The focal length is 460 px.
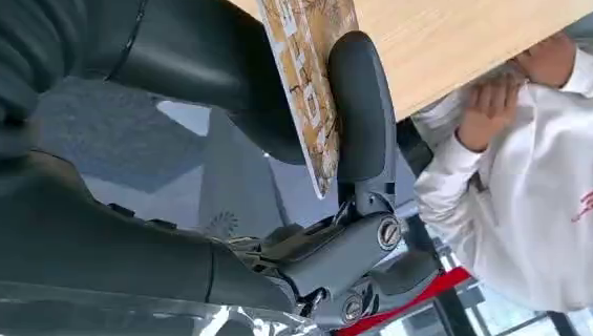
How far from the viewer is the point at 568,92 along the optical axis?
0.826 m

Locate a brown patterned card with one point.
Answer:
(301,38)

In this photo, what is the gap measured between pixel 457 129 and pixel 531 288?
0.354 metres

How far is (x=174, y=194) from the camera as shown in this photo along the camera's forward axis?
6.964ft

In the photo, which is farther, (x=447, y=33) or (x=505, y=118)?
(x=505, y=118)

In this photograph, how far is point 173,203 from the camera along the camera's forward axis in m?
2.188

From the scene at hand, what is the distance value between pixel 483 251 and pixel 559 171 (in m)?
0.229

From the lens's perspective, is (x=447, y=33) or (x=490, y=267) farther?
(x=490, y=267)

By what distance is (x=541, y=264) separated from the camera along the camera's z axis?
853 mm

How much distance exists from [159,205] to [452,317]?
2110 millimetres

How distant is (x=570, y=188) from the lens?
82.3 cm

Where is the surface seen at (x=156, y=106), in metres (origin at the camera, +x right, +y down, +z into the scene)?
(-0.453, -0.205, 1.561)

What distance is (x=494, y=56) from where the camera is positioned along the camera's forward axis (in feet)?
1.752

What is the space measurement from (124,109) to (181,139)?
0.891 ft

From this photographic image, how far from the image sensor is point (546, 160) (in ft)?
2.764

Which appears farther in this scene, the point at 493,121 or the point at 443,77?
the point at 493,121

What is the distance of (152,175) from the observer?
1.935m

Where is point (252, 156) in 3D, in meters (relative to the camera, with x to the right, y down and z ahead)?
(-0.131, -0.036, 1.436)
